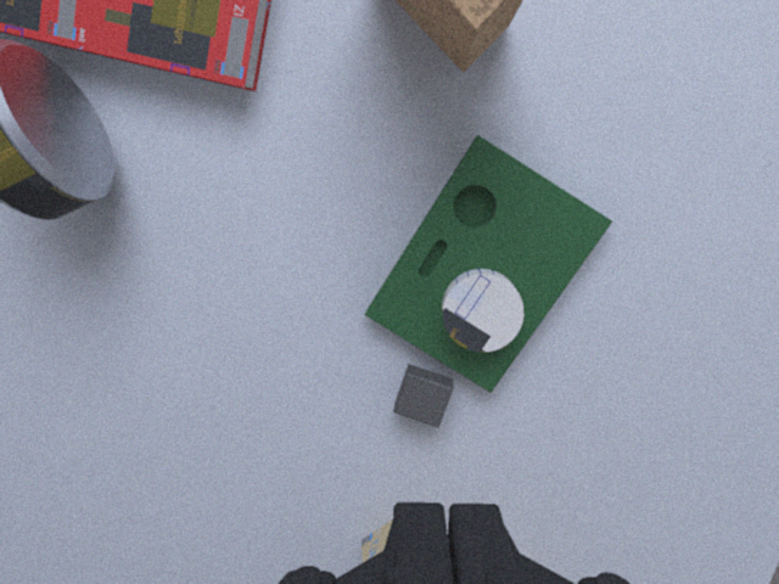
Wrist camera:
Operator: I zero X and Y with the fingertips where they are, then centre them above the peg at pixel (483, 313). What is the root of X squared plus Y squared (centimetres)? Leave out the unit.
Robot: 2.7
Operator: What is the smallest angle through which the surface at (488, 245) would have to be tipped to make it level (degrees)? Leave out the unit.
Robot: 0
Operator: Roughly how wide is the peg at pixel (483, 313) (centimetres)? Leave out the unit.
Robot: 4.4
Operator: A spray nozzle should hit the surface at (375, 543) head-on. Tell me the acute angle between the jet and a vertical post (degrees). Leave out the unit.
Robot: 90
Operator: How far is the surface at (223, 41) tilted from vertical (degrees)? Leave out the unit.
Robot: 90
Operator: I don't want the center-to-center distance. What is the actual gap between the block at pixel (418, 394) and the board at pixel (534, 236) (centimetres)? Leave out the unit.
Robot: 0.8
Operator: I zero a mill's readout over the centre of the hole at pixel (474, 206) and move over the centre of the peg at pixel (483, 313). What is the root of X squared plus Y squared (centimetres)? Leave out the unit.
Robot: 5.7
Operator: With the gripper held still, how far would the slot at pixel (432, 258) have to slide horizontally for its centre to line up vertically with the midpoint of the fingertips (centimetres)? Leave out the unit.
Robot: 1.5
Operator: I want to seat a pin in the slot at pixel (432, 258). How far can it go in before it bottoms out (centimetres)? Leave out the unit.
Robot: 0.6
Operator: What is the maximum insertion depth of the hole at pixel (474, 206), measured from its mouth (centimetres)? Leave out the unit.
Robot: 1.0
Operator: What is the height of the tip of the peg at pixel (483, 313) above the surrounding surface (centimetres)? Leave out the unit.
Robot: 1.6
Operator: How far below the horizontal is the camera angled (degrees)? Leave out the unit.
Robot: 77
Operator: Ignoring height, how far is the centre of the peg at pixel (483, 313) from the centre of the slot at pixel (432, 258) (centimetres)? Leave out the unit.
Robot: 3.9
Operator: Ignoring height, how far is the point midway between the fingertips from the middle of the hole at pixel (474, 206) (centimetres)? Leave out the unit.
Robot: 4.8
